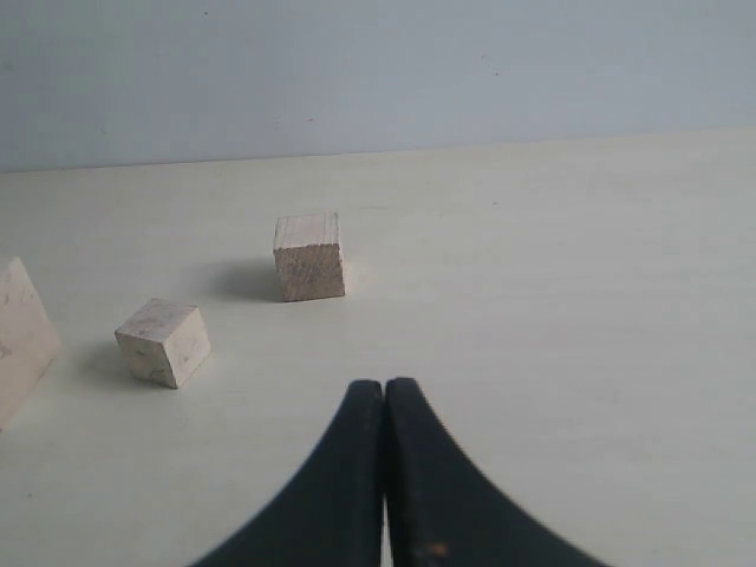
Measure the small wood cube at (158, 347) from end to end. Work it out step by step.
Real size ≈ 6.0 cm
Opposite edges: (132, 373), (198, 311)
Size in pixels = √((198 - 132)² + (373 - 311)²) = 91 px
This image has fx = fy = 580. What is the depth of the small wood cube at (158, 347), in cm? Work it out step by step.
Depth = focal length × real size / size in pixels = 580 × 6.0 / 91 = 38.2 cm
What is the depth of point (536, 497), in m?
0.300
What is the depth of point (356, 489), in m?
0.077
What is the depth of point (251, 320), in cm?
44.0
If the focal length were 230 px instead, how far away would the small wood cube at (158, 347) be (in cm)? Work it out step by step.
Depth = focal length × real size / size in pixels = 230 × 6.0 / 91 = 15.2 cm
